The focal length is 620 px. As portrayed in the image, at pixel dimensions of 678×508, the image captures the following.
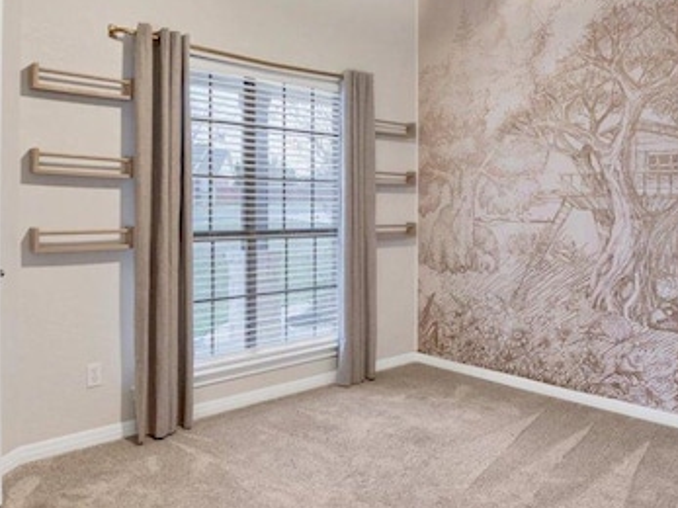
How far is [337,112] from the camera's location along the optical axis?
420cm

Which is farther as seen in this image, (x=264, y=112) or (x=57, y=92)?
(x=264, y=112)

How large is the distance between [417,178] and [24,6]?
275 cm

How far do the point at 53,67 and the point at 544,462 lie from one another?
2988 millimetres

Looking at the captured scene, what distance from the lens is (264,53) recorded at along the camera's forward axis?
12.3 feet

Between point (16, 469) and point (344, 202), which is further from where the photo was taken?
point (344, 202)

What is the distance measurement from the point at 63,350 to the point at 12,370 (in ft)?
0.77

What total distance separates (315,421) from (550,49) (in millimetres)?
2672

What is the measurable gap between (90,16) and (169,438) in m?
2.16

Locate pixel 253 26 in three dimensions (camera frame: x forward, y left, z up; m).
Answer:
(3.69, 0.51, 1.38)

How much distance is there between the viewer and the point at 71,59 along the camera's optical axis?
3.05 meters

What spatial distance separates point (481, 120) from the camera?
419 centimetres

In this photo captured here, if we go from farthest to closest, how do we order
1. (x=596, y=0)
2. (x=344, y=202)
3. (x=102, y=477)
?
(x=344, y=202) → (x=596, y=0) → (x=102, y=477)

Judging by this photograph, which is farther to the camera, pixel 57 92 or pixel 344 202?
pixel 344 202

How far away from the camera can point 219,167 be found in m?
3.67

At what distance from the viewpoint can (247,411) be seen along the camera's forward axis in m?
3.73

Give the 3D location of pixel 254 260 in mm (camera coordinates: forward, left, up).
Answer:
(3897, 509, -32)

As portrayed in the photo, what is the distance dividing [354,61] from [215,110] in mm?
1131

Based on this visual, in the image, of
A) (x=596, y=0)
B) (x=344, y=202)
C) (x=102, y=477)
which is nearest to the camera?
(x=102, y=477)

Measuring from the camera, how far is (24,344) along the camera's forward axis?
9.92 ft

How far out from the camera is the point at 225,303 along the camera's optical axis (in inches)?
149

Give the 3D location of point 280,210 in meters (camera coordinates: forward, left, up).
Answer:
(3.98, 0.37, 0.29)

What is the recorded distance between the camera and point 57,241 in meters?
3.06
